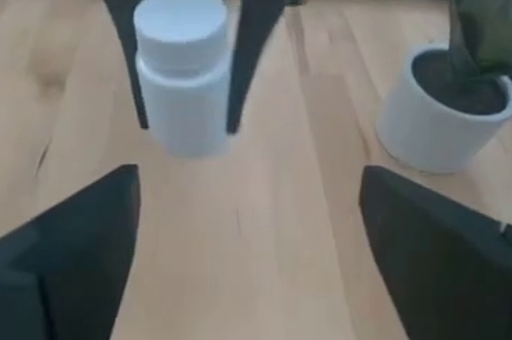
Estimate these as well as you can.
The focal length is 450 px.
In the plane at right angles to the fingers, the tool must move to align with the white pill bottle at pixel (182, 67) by 2 centimeters to the left and 1 centimeter up.
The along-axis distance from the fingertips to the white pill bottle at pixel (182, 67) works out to 7 centimeters.
